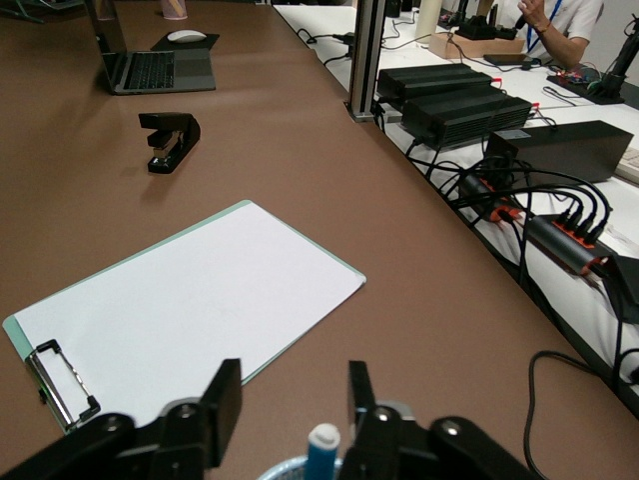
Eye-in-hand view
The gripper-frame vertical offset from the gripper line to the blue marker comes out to 4 centimeters down.
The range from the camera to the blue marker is 19 centimeters.
